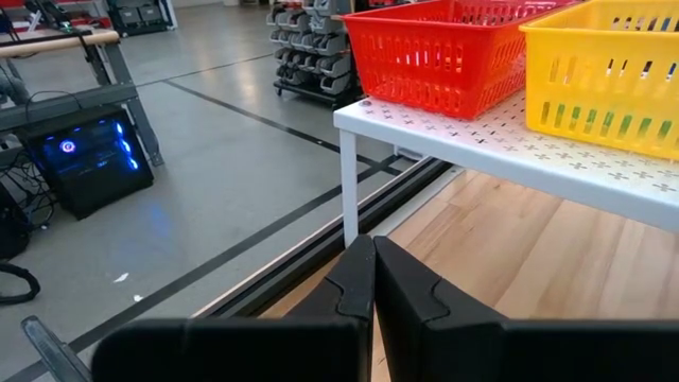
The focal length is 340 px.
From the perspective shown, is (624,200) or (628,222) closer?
(624,200)

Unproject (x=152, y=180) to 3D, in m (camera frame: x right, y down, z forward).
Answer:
(-1.193, -0.084, 2.143)

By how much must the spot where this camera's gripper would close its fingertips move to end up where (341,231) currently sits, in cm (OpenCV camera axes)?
(-1.1, 1.6, 20.9)

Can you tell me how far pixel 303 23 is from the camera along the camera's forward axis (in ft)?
9.426

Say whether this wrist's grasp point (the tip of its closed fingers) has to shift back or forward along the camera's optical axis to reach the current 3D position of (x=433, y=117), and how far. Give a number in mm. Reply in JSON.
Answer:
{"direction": "forward", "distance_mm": 116}

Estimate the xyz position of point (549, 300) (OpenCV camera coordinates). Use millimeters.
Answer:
(160, 82, 263)

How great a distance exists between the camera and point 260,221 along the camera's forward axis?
172.6 centimetres

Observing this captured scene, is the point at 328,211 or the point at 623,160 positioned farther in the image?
the point at 328,211

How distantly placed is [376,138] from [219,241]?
5.019 ft

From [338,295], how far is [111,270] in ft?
5.876

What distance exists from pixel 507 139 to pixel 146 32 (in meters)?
7.161

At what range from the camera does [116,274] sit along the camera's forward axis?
1.485m

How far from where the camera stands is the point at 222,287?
1.372m

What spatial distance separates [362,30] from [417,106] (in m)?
0.063

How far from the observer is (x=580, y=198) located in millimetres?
159

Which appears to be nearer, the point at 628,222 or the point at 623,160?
the point at 623,160

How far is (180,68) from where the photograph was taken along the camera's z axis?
4360 mm

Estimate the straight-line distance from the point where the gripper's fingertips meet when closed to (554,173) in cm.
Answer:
10.9

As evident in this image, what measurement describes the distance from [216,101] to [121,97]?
1467 millimetres

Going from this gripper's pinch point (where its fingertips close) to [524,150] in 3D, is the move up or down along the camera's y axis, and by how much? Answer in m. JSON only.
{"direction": "up", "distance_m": 0.043}

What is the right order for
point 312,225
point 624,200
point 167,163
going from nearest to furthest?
point 624,200, point 312,225, point 167,163

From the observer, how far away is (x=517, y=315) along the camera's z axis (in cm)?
25.4

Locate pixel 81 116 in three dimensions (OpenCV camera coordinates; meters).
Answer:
(-1.420, -0.425, 1.847)

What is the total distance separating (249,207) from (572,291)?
1.704 metres

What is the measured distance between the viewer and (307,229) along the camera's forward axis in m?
1.642

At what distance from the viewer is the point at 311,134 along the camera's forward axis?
262.1 centimetres

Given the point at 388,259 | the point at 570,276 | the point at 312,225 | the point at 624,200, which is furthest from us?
the point at 312,225
